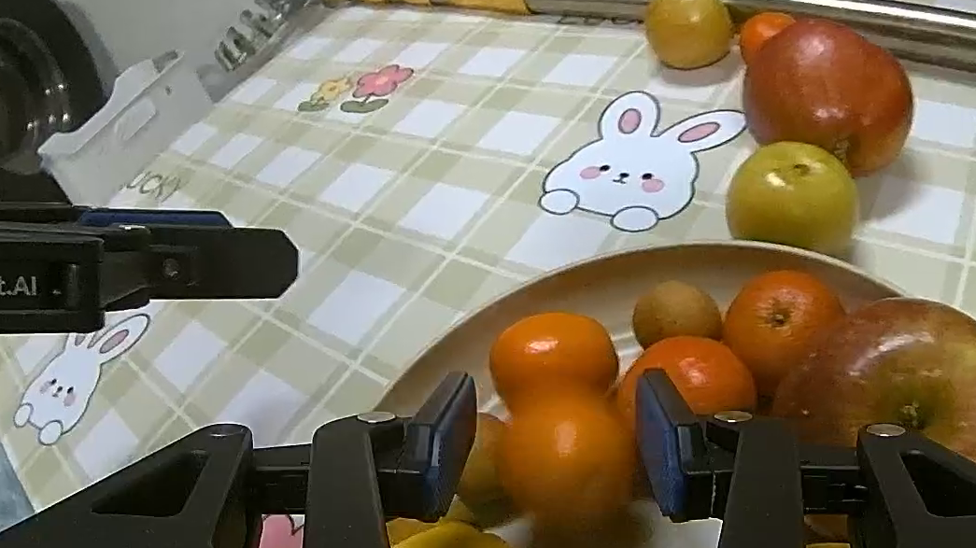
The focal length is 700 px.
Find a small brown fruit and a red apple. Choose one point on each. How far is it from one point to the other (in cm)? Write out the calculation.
Small brown fruit: at (677, 313), depth ≈ 20.8 cm
Red apple: at (906, 392), depth ≈ 13.3 cm
Offset in the image plane ≈ 3.9 cm
Depth offset = 20.8 - 13.3 = 7.5 cm
Straight-line distance = √(offset in the image plane² + depth offset²) = √(3.9² + 7.5²) = 8.5 cm
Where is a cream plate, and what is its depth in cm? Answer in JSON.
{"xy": [495, 317], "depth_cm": 23.0}
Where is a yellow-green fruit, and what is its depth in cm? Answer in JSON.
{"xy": [791, 198], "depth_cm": 22.1}
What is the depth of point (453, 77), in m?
0.42
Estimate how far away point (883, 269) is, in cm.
23.3
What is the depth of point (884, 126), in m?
0.24
